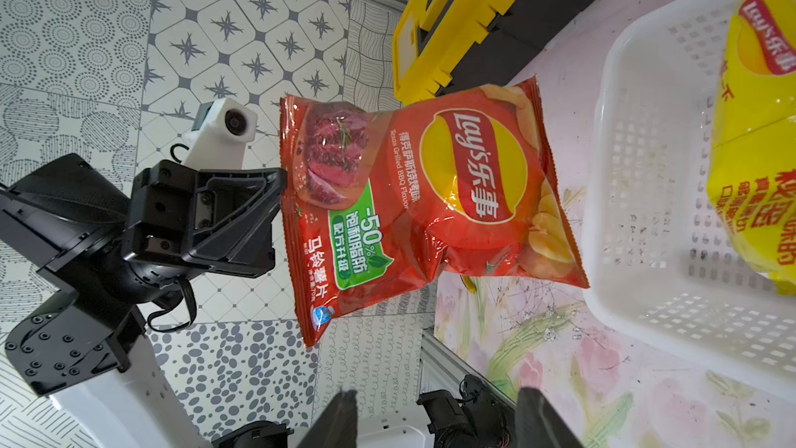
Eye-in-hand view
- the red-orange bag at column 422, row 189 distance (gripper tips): 14.5 cm
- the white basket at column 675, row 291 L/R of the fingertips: right
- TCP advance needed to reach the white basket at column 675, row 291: 20.8 cm
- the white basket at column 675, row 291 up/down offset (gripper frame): 12.3 cm down
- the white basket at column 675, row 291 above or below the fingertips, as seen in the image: above
